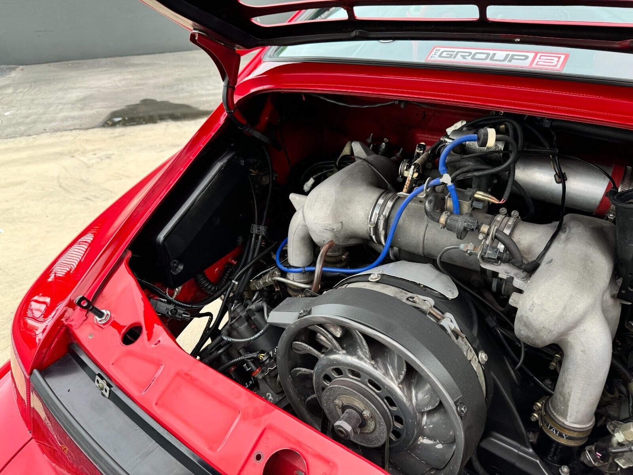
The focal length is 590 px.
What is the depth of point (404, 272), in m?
0.762
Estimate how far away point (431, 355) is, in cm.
64.2
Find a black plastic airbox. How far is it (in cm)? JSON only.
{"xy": [196, 221], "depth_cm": 90.0}
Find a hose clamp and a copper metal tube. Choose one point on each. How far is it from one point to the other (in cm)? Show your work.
Hose clamp: pixel (560, 429), depth ≈ 70.7 cm
Copper metal tube: pixel (320, 265), depth ≈ 81.3 cm
Offset across the image ≈ 34.6 cm
Depth offset = 81.3 - 70.7 = 10.6 cm
Distance = √(offset across the image² + depth offset²) = √(34.6² + 10.6²) = 36.2 cm
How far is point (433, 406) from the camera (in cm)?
67.5
